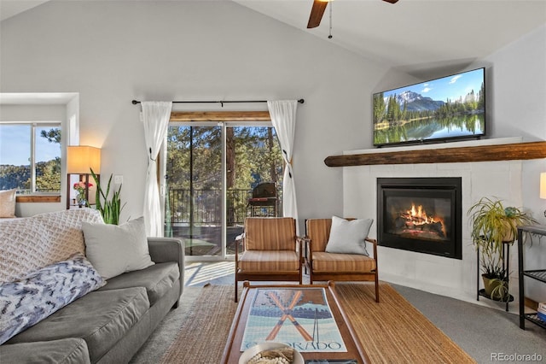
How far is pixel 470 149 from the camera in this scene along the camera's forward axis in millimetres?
3068

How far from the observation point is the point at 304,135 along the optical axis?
4297 mm

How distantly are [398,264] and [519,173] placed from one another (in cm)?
158

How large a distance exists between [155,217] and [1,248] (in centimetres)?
242

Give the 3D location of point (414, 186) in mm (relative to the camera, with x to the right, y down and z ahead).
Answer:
(1679, 56, 3607)

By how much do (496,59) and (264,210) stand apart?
3.25 metres

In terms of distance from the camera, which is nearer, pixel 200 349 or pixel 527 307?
pixel 200 349

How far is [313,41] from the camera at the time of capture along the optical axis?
4.28 m

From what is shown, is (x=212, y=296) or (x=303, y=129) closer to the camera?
(x=212, y=296)

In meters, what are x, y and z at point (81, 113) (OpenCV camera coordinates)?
(-2.69, -0.97, 4.27)

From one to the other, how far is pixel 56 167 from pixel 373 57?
5034 millimetres

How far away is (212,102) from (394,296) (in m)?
3.31

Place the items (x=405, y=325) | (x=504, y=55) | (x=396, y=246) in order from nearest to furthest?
(x=405, y=325), (x=504, y=55), (x=396, y=246)

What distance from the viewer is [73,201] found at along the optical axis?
423 cm

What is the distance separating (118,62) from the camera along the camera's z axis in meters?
4.26

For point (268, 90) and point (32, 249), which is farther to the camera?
point (268, 90)

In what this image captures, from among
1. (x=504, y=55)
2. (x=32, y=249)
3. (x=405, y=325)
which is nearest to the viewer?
(x=32, y=249)

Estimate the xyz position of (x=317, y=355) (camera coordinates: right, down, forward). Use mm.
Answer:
(205, 793, 1386)

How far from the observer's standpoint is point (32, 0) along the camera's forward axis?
13.4 ft

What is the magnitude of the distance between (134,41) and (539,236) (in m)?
5.20

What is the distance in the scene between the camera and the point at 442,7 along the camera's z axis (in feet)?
9.63

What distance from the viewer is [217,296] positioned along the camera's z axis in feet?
10.3

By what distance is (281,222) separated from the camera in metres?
3.57
